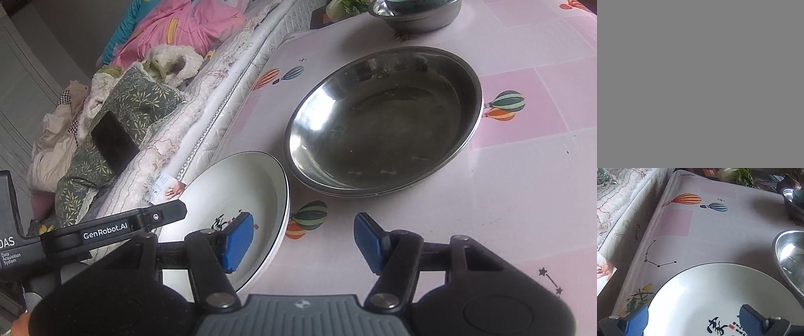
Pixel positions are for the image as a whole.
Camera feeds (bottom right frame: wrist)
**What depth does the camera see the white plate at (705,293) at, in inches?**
Approx. 9.1 in

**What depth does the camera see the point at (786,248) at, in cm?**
Approx. 32.8 cm

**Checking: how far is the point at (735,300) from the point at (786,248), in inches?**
Approx. 6.3 in

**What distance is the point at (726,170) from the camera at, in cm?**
Approx. 65.2 cm

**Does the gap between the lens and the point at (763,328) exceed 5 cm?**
Yes

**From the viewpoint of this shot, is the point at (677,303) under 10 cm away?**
No

